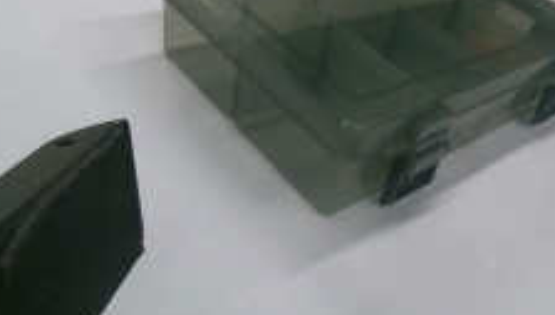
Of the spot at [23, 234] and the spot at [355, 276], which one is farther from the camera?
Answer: The spot at [355, 276].
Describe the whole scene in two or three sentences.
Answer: A translucent, smoky grey-green plastic case with divided compartments sits on a plain white surface. Dark clasps are fitted along its front edge. A black finger, probably part of the gripper, reaches in from the lower left.
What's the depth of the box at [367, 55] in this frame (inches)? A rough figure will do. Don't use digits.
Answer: Eight inches.
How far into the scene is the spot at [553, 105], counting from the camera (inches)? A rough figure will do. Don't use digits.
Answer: Eleven inches.
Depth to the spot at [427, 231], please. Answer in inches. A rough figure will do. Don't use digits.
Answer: Eight inches.
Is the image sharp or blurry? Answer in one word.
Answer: Blurry
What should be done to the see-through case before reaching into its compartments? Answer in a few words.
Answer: Unclip its latches and lift the lid.
